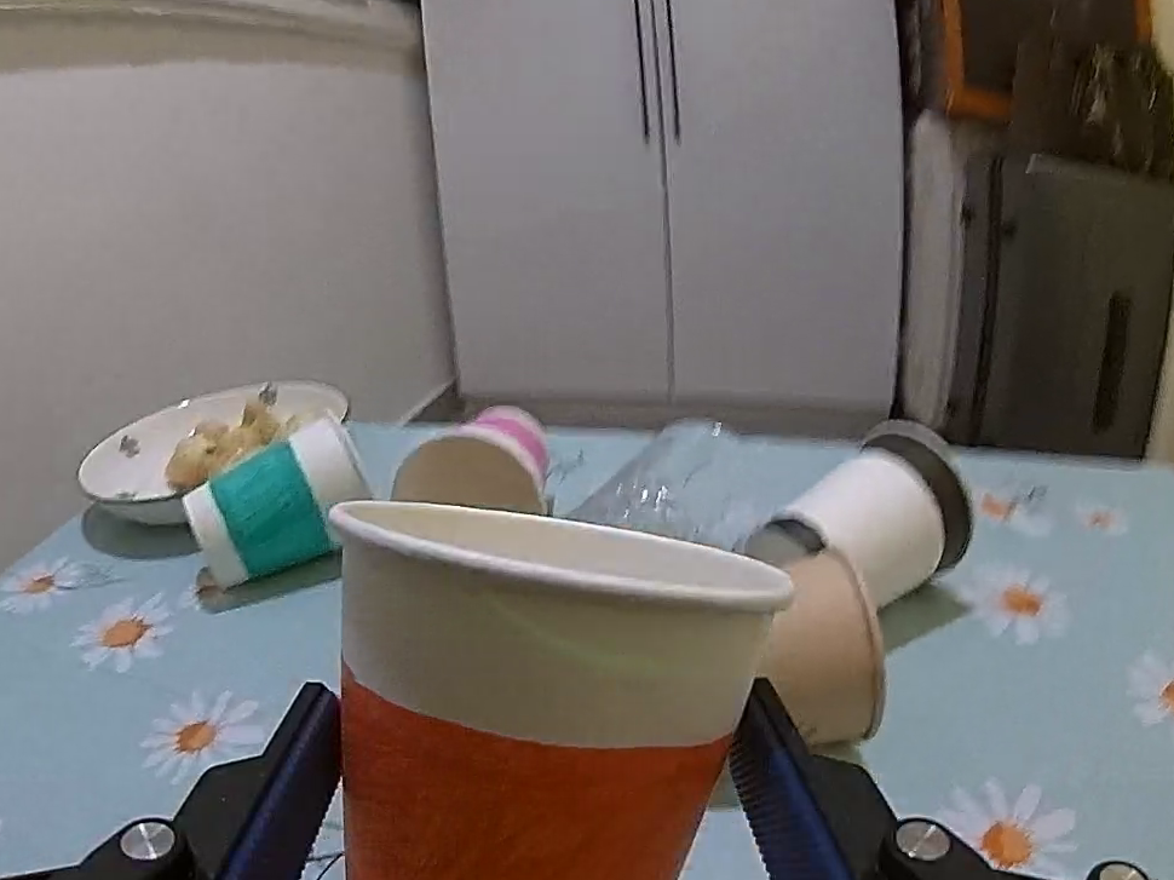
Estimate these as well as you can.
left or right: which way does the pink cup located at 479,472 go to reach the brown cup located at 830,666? Right
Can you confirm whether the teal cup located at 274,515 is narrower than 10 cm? Yes
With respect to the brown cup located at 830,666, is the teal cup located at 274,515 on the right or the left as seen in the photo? Left
